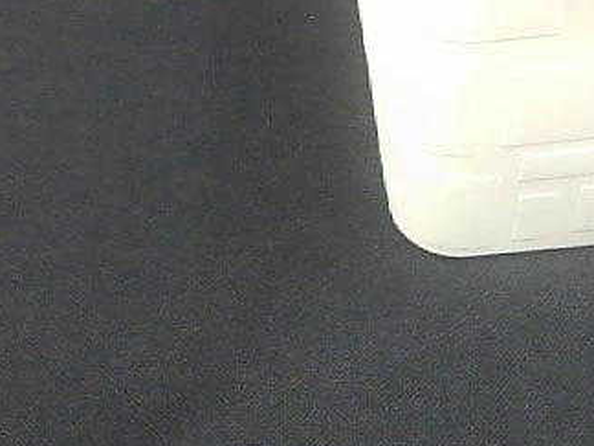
What's the spatial distance between point x=215, y=336 and point x=461, y=276? I need it in inches. 4.6
What's the straight distance from point x=195, y=320 over to point x=525, y=66? I need it in inches. 7.6
Distance, point x=360, y=81 to point x=235, y=48? I need it in inches. 3.1
depth from camera for point x=525, y=66
I need it in inches. 12.6
Could you estimate how far point x=235, y=48 is from the camera? I need it in inches. 21.0
I'd like to know how much farther point x=270, y=90 is than point x=195, y=320 from where the camera is. I need it in inches. 3.4
If I'm looking through this camera, how far away is point x=461, y=276? I need it in inches. 16.7
Find how much deeper point x=360, y=81 is than point x=215, y=336 in this image. I need it in inches. 3.5
